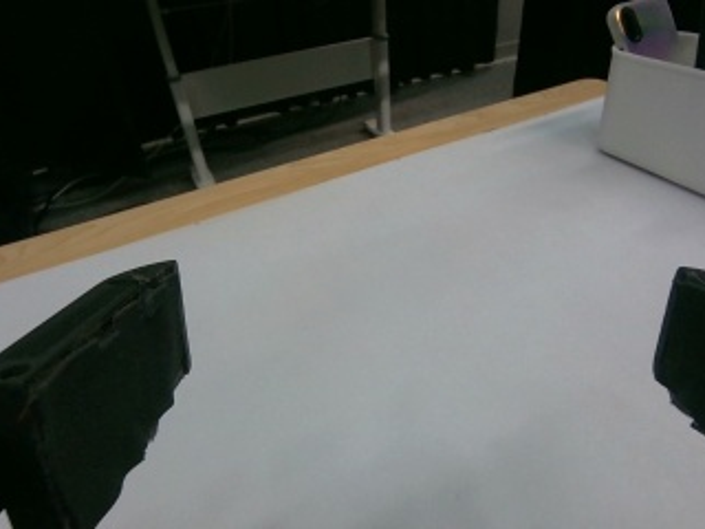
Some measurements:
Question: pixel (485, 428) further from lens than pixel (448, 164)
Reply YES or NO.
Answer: NO.

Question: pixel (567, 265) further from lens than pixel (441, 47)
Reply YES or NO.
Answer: NO.

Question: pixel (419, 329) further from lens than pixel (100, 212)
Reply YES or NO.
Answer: NO.

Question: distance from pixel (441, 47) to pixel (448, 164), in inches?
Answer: It comes to 88.0 inches.

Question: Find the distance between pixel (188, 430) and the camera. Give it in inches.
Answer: Maybe 9.6 inches.

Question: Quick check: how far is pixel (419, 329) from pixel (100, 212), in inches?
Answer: Straight line: 65.8 inches.

